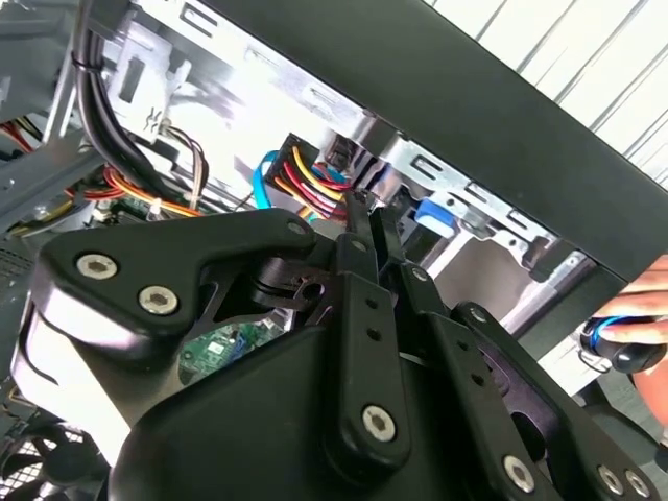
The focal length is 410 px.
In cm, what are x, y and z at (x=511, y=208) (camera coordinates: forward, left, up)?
(16.0, -7.0, 1.6)

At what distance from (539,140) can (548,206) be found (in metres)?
0.027

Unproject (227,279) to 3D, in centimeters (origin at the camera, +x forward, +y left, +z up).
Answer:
(9.9, 2.5, -0.7)

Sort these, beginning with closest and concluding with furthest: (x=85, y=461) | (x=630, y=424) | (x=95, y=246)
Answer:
(x=95, y=246)
(x=85, y=461)
(x=630, y=424)

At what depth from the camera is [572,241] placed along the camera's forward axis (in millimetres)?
164

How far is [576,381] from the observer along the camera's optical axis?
448 mm

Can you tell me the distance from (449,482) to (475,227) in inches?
4.99

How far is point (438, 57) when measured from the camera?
13.2 centimetres

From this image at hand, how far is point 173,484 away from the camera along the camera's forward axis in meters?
0.050

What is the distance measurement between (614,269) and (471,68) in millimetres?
105

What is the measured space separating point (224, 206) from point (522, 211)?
24.6 cm

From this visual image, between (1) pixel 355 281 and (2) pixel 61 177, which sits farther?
(2) pixel 61 177

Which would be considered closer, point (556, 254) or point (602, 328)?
point (556, 254)

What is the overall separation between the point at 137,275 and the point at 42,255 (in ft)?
0.048

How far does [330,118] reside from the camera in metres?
0.144

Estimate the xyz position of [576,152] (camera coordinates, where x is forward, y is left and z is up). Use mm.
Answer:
(146, -87, 34)

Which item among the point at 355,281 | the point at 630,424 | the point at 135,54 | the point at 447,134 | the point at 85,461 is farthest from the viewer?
the point at 630,424

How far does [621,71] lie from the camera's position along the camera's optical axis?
29.8 cm

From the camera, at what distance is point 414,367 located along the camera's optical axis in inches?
3.62

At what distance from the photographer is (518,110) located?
13.9 centimetres

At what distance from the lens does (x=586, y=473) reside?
0.078 meters

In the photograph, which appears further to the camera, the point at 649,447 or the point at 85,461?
the point at 649,447

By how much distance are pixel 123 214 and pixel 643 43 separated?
0.403m
